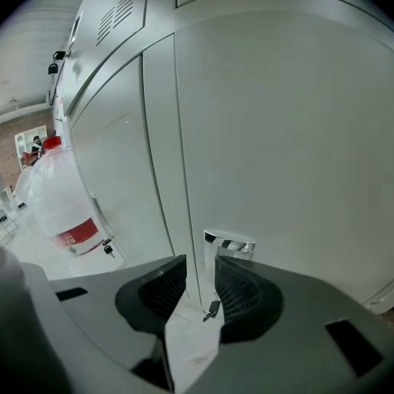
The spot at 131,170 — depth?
12.8 cm
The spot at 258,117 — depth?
6.1 cm
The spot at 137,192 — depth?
13.9 cm
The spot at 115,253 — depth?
34.7 cm
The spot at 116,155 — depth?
13.0 cm
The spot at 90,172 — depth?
19.2 cm
